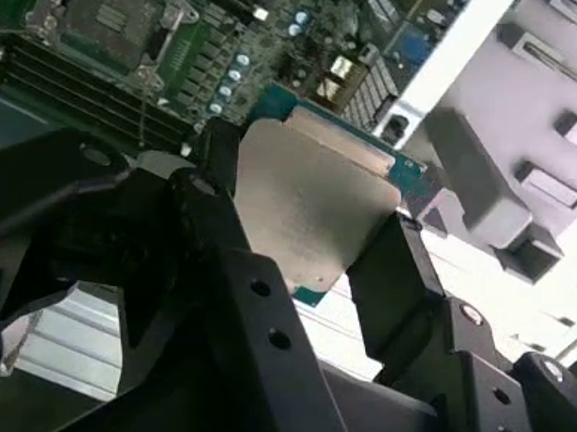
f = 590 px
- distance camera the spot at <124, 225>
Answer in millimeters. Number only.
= 102
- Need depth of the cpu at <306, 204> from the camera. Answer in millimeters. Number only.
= 146
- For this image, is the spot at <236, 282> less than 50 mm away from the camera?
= No
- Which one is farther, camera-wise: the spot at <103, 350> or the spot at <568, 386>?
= spot at <103, 350>
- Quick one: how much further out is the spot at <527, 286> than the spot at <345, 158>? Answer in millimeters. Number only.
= 410
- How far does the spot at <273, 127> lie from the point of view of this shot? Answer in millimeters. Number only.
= 135
